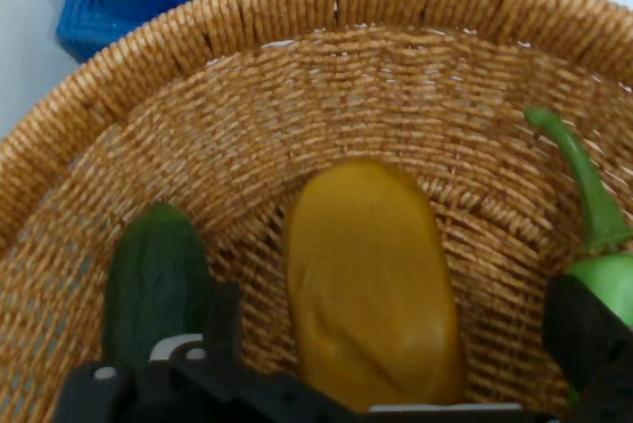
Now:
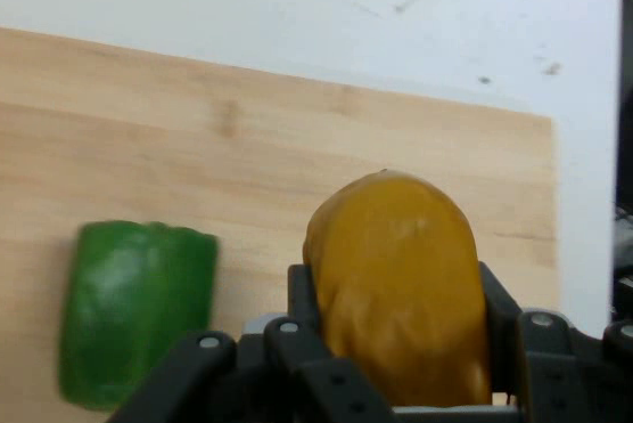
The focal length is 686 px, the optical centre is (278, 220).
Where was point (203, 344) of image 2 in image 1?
on the gripper
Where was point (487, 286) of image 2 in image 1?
moved
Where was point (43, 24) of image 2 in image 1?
out of view
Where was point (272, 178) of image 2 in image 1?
out of view
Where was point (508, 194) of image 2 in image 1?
out of view
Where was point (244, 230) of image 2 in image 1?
out of view
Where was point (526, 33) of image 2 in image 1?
out of view
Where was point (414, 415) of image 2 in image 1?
on the gripper
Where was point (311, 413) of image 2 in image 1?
on the gripper
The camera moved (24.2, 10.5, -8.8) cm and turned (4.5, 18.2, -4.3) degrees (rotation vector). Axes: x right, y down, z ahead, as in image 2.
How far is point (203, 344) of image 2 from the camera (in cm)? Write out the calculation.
Match in image 1: it moves with the camera, so can't triangulate
Depth ≈ 14.2 cm
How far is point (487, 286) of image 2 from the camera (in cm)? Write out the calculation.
Match in image 1: it moved, so can't triangulate
Depth ≈ 17.2 cm
